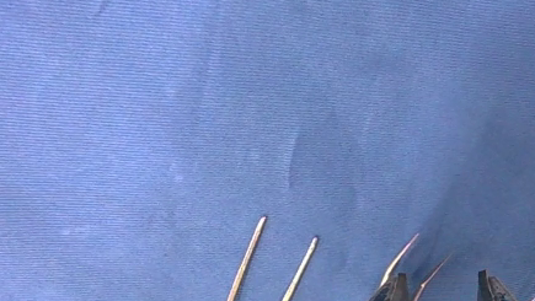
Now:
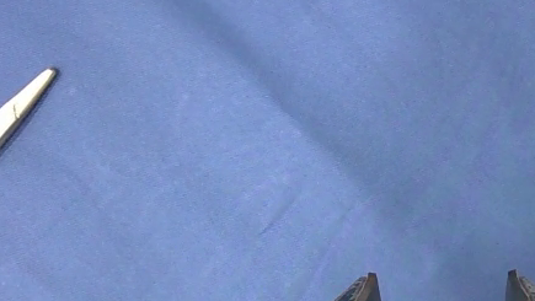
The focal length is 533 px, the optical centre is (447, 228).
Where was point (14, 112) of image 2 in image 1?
out of view
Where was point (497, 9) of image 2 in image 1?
out of view
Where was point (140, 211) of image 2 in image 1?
out of view
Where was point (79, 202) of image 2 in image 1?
out of view
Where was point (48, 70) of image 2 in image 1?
out of view
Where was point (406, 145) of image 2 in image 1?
out of view
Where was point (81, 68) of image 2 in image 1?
out of view
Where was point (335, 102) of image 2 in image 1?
out of view
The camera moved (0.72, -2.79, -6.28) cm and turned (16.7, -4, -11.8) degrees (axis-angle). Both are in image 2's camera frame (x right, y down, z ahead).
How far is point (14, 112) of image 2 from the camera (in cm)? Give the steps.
In image 1: out of view, so can't triangulate
Estimated depth ≈ 18.6 cm
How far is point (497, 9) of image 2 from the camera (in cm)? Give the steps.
In image 1: out of view, so can't triangulate
Estimated depth ≈ 19.5 cm
